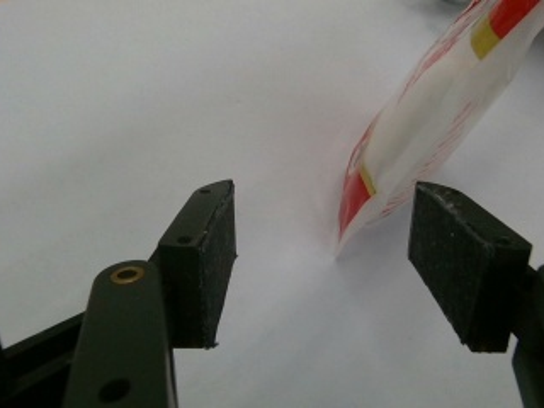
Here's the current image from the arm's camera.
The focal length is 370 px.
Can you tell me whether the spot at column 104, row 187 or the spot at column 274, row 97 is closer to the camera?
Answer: The spot at column 104, row 187 is in front.
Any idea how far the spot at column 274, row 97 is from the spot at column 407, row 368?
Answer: It comes to 185 mm.
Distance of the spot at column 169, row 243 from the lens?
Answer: Its depth is about 77 mm.
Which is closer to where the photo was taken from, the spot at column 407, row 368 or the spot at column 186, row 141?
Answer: That would be the spot at column 407, row 368.
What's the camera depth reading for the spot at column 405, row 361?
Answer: The depth is 184 mm.
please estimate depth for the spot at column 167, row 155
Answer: About 222 mm.
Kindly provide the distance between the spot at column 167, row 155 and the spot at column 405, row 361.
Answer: About 173 mm, straight-line.
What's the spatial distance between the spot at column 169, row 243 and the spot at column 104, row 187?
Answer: Close to 148 mm.
